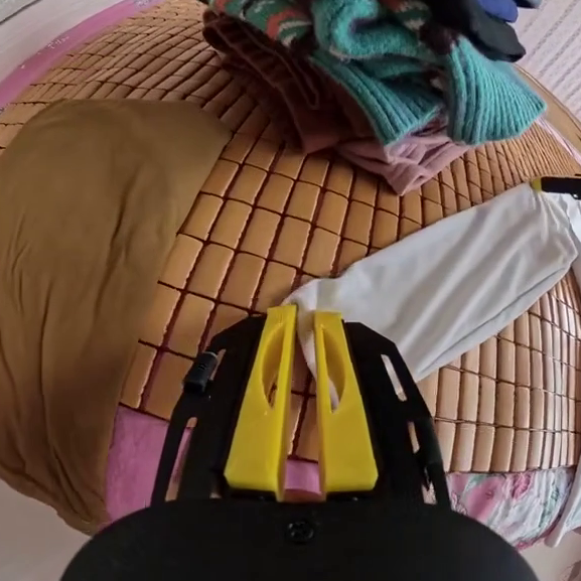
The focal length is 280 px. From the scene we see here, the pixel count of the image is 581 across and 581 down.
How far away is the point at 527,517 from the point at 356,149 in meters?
0.377

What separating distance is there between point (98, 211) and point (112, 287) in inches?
2.13

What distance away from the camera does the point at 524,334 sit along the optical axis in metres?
0.210

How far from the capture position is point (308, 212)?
0.210 m

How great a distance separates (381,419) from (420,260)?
16.9cm

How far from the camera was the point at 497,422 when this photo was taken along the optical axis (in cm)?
17.5

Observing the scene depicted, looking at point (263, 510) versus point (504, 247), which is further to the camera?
point (504, 247)

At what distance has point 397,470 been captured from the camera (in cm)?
5.7

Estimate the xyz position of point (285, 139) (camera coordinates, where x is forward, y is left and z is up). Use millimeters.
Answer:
(237, 6, 137)

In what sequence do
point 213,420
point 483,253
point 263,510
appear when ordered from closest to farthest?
1. point 263,510
2. point 213,420
3. point 483,253

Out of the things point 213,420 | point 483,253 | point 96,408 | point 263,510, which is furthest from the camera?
point 483,253

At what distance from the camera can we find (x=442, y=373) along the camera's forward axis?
18.2cm

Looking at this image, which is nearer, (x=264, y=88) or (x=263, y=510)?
(x=263, y=510)

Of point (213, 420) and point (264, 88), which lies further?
point (264, 88)

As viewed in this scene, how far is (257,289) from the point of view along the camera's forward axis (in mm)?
181

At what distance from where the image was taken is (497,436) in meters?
0.171

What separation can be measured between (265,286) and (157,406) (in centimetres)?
9.9

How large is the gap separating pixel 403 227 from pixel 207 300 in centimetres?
16.6

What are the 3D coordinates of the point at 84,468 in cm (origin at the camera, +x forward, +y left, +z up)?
(11.7, 12.1, -9.9)

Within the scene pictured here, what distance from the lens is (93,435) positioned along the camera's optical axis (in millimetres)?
126

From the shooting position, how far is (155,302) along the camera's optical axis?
16.6cm

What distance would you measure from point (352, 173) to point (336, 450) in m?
0.229

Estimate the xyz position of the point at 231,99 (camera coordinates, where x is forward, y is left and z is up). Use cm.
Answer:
(24.9, 6.3, 19.4)
